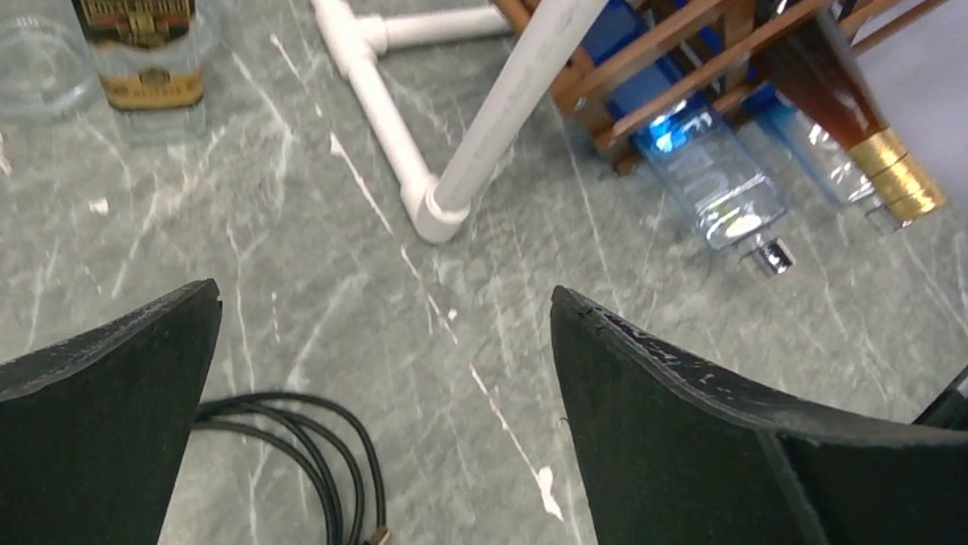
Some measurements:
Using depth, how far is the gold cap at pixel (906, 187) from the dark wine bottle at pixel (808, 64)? roughly 0.108m
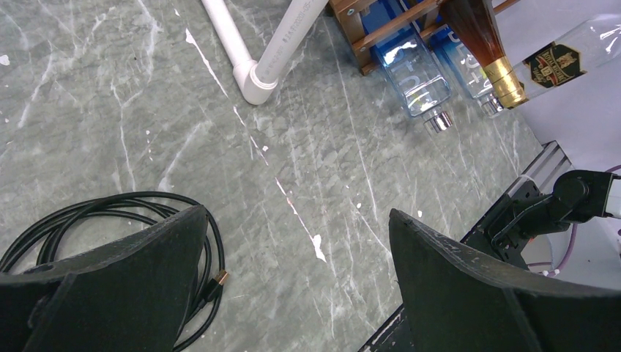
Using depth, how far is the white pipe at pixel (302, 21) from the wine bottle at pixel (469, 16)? roughly 0.263m
